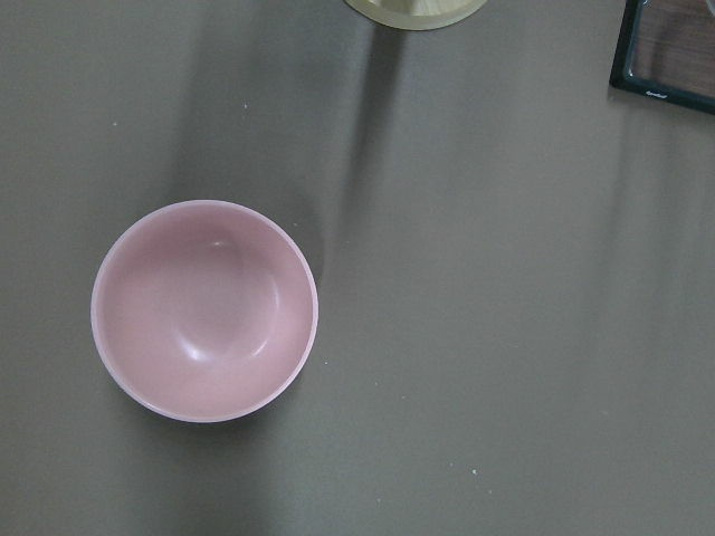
Seen from the camera, the surface at <570, 108> lies at a depth of 39.3 centimetres.
The surface at <509, 163> lies at a distance from the surface at <663, 382> of about 20.7 centimetres.
The surface at <545, 442> appears at a camera distance of 39.0 centimetres.
From the viewpoint of this photo, the surface at <344, 518> is 37.8 centimetres away.
The camera's distance to the surface at <522, 294> comes out to 39.0 centimetres.
The camera's distance to the surface at <231, 250> comes out to 37.4 centimetres.
